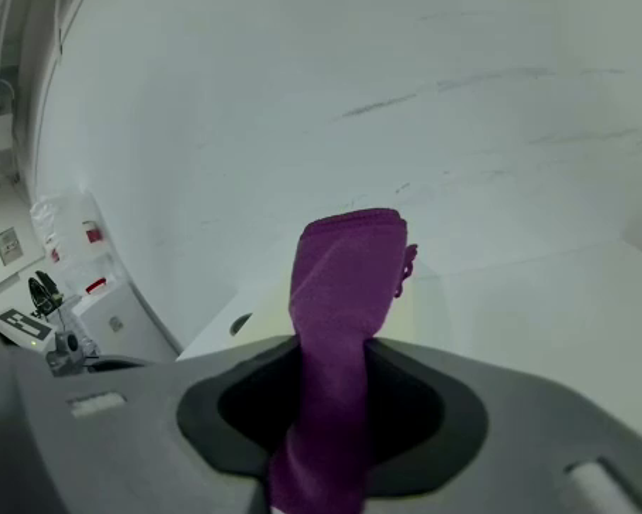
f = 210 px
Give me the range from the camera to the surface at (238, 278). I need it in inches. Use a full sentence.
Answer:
The depth of the surface at (238, 278) is 21.3 in.
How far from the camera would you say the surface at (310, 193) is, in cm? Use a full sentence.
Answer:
The distance between the lens and the surface at (310, 193) is 36.9 cm.
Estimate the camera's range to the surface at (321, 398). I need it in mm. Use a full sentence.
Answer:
From where the picture was taken, the surface at (321, 398) is about 98 mm away.
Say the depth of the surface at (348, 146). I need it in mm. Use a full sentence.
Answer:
The distance between the lens and the surface at (348, 146) is 311 mm.
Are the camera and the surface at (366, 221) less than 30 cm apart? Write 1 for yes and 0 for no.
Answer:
1
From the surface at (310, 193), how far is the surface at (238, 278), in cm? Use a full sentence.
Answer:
The vector from the surface at (310, 193) to the surface at (238, 278) has a length of 31.1 cm.
